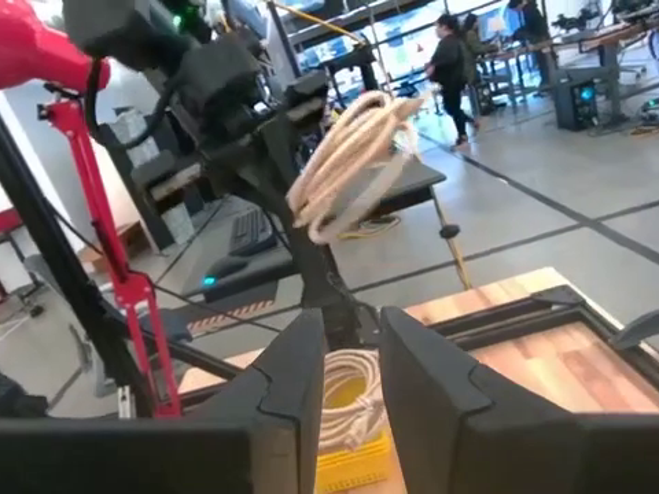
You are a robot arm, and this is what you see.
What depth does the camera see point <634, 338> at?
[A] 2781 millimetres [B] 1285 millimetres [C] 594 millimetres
[C] 594 millimetres
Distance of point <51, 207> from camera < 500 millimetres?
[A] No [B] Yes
[A] No
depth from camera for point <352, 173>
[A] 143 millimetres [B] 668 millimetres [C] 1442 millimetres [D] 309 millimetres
[D] 309 millimetres
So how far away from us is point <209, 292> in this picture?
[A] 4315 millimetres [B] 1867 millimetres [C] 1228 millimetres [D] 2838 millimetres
[C] 1228 millimetres
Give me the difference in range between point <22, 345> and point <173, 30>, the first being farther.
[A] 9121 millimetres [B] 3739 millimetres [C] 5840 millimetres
[B] 3739 millimetres
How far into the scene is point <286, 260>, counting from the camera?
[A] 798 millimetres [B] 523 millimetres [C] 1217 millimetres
[C] 1217 millimetres
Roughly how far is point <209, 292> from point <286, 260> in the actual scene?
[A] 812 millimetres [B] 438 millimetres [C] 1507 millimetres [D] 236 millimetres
[D] 236 millimetres
